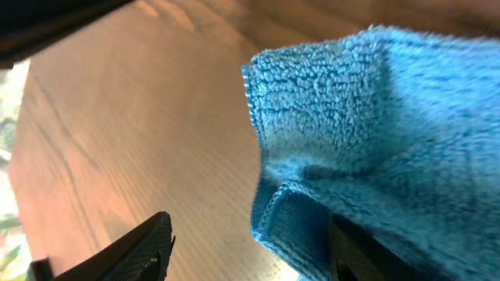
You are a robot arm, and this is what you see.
### How far is the fuzzy blue cloth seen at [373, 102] displaced sideways from the gripper fingers? Roughly is fine.
Right by 43 mm

### Report the distance the fuzzy blue cloth lies ahead of the fingertips along the gripper's heading. Roughly is fine.
12 mm

### Check the wrist cam and decide if the hand goes up or down to aim at the fuzzy blue cloth.
Up

